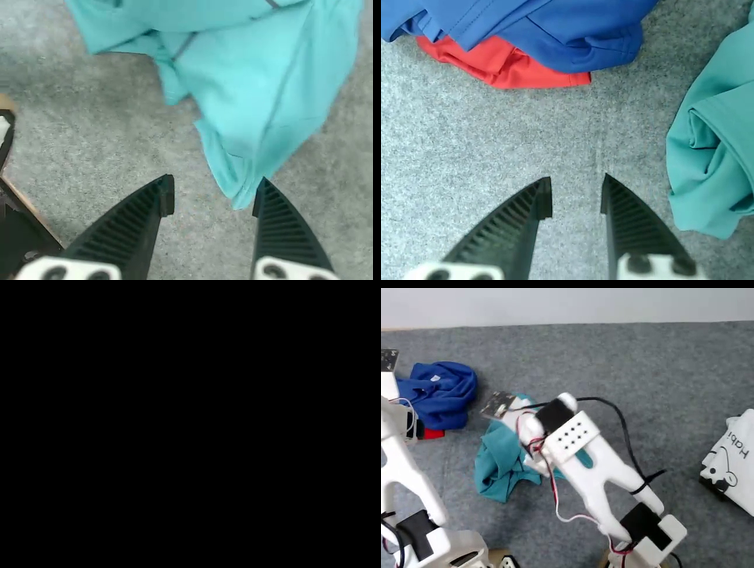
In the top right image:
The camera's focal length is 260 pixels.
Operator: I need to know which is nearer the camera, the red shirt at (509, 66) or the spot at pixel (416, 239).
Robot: Going with the red shirt at (509, 66).
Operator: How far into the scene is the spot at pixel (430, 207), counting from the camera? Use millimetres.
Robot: About 267 millimetres.
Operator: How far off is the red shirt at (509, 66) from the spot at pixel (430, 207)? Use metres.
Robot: ~0.164 metres
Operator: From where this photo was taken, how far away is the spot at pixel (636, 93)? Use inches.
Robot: Depth: 9.0 inches.
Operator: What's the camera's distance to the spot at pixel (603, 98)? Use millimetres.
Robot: The depth is 233 millimetres.
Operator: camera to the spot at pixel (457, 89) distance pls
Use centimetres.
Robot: The spot at pixel (457, 89) sits about 24.5 centimetres away.
